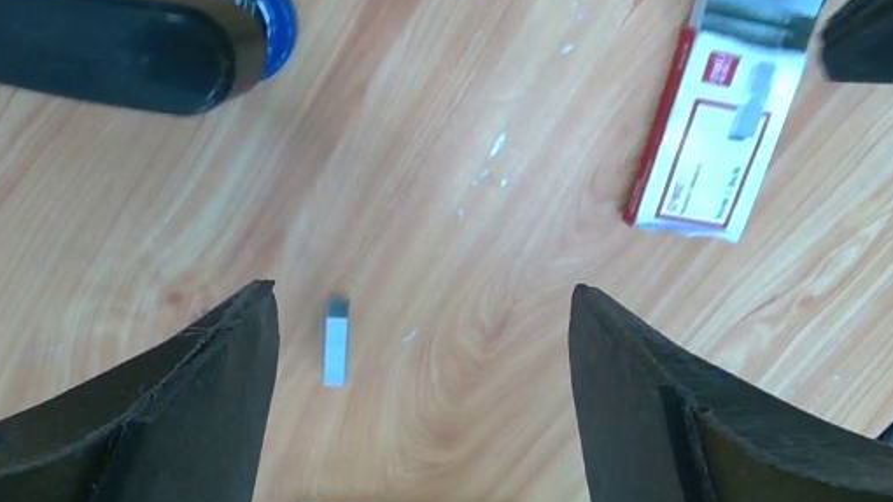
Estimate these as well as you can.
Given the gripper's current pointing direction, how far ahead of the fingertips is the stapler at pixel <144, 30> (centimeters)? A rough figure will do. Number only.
6

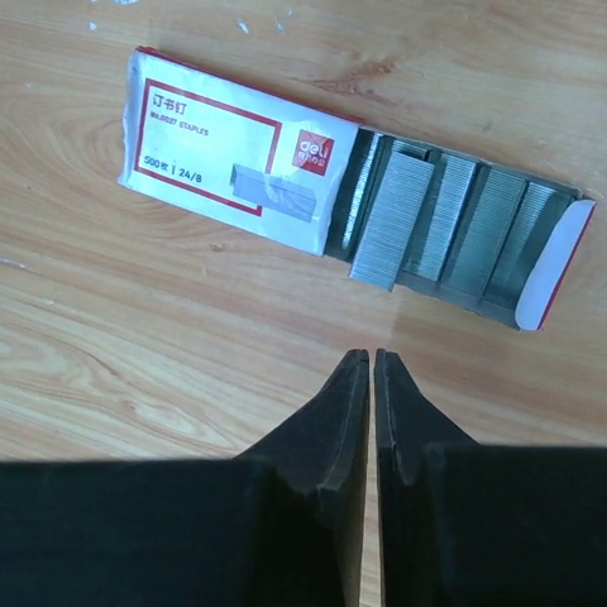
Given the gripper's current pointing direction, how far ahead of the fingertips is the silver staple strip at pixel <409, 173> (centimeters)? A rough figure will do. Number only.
4

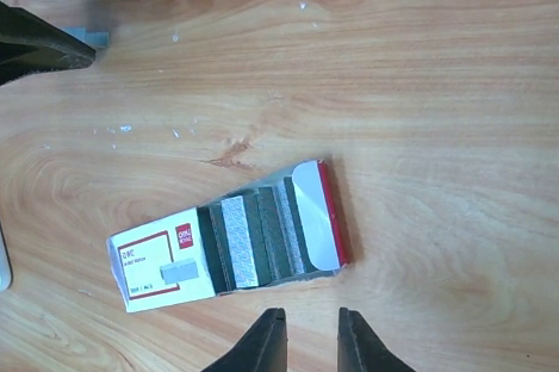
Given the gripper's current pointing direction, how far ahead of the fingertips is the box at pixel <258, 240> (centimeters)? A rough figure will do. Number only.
5

